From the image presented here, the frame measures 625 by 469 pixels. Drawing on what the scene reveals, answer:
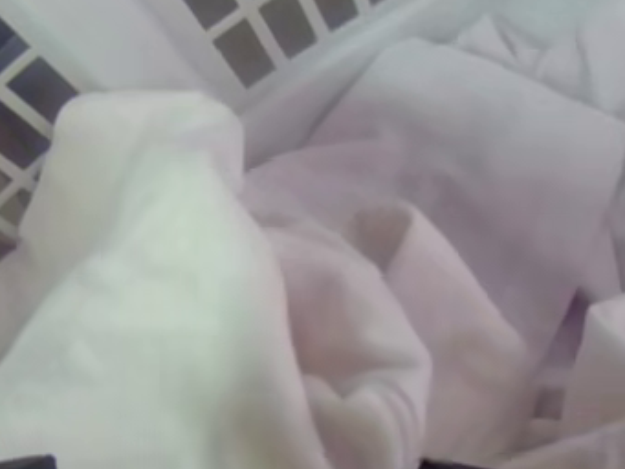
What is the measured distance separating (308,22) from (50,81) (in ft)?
0.329

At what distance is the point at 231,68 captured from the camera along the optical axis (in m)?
0.234

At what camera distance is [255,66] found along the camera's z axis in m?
0.239

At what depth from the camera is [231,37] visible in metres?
0.225

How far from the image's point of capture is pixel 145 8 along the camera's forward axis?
195 mm

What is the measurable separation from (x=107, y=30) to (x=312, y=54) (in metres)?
0.084

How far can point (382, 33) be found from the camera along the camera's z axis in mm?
246

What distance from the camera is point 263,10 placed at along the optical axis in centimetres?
22.3

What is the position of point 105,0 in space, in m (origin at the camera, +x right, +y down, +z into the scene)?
(-0.063, -0.076, 0.185)

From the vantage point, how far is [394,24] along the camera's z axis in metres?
0.246

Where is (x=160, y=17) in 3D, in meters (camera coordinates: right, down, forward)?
(-0.049, -0.075, 0.202)

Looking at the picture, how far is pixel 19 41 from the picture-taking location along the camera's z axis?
6.95 inches
